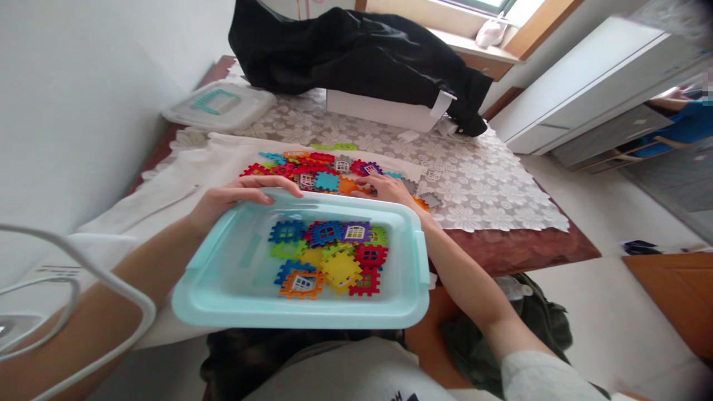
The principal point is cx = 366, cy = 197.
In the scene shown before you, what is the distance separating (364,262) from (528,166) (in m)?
3.025

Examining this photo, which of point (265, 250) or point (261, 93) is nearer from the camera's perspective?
point (265, 250)

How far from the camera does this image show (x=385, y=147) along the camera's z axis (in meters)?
0.507

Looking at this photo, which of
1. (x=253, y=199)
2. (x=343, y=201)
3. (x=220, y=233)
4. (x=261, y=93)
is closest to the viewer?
(x=220, y=233)

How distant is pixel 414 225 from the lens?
24.3cm

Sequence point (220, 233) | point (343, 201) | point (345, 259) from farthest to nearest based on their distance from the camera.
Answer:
point (345, 259), point (343, 201), point (220, 233)

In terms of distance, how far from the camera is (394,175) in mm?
452

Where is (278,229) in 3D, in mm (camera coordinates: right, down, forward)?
(-154, 74, 310)

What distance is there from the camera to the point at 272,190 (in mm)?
231

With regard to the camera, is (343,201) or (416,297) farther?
(343,201)

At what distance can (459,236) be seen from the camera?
39.5 centimetres

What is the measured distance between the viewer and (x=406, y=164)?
463 millimetres

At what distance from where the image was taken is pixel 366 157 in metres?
0.447

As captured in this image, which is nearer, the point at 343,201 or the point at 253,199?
the point at 253,199

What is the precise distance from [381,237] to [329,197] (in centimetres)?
14.2

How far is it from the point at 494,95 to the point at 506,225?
233.0 centimetres

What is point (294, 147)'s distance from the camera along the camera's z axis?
1.334ft

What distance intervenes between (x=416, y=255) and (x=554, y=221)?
1.770ft

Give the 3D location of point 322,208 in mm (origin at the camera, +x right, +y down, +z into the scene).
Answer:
(-64, 23, 263)

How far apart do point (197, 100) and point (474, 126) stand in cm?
77.1

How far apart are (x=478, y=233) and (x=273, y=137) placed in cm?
57.5

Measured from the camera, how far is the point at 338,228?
303mm

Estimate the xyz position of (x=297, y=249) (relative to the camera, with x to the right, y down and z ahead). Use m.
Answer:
(-0.113, 0.116, 0.293)
